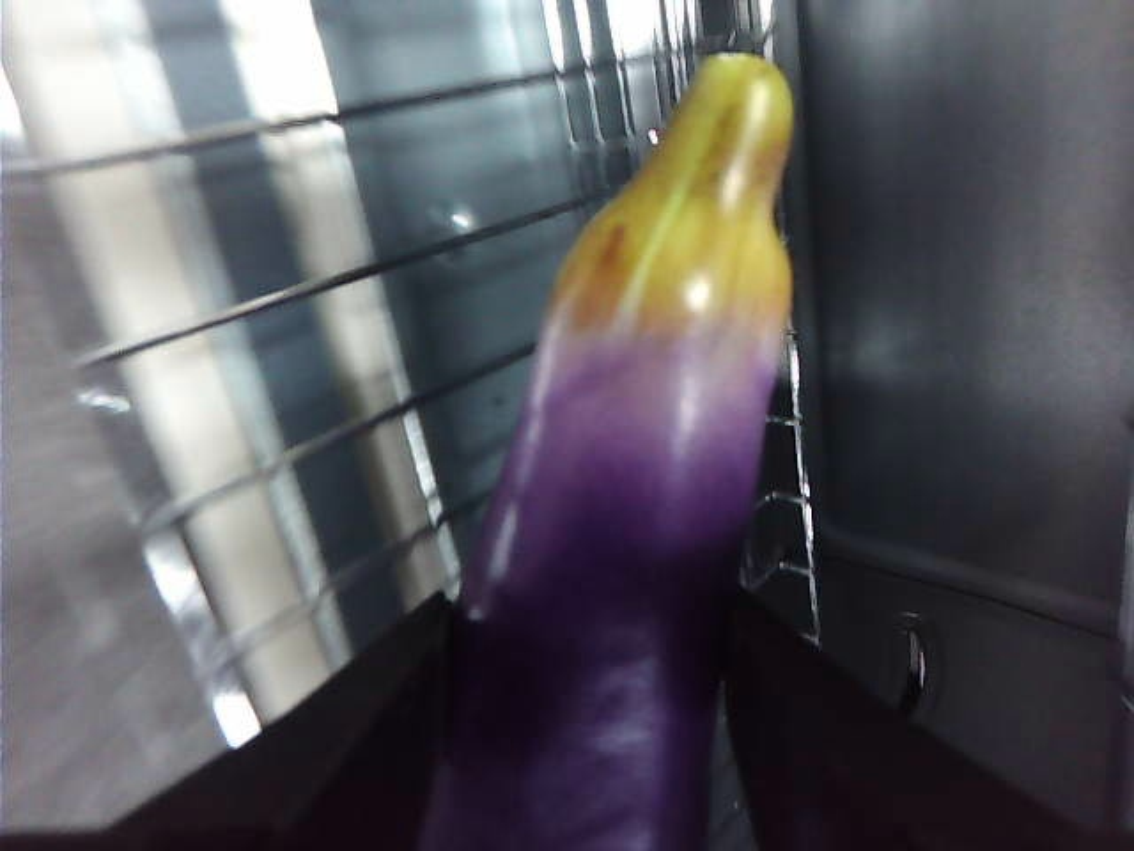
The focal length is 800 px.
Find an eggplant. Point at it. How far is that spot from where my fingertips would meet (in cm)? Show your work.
Where the fingertips would meet: at (587, 615), depth ≈ 12.3 cm
Eggplant: at (638, 516), depth ≈ 10.0 cm
Ahead = object depth − fingertip depth = 10.0 − 12.3 = -2.3 cm
Right of the fingertips ≈ 0.6 cm
Down from the fingertips ≈ -1.8 cm
Total distance = √(ahead² + right² + down²) = √((-2.3)² + 0.6² + (-1.8)²) = 3.0 cm
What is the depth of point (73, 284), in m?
0.162
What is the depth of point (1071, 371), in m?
0.234
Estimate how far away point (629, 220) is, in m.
0.105
